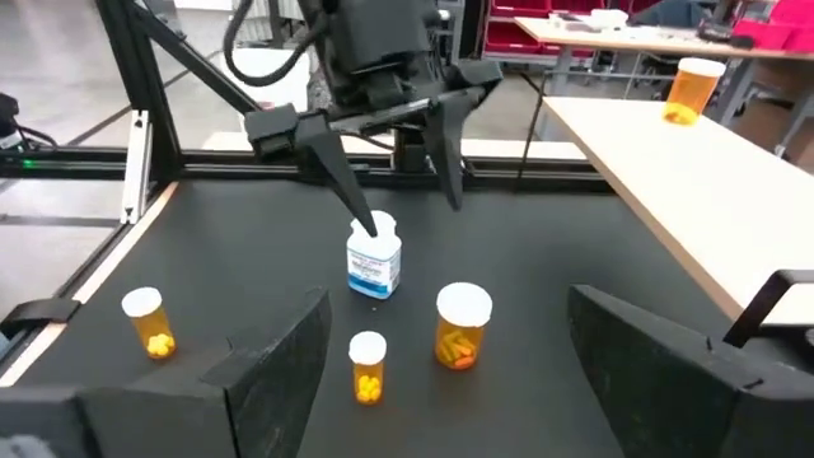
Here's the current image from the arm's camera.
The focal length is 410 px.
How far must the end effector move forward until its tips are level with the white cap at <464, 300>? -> 20.8 centimetres
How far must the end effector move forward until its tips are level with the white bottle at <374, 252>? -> 26.9 centimetres
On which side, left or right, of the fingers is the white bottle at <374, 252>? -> Left
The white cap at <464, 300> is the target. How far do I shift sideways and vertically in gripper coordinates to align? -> Right 3.6 centimetres, down 12.1 centimetres
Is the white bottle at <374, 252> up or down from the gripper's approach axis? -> Down
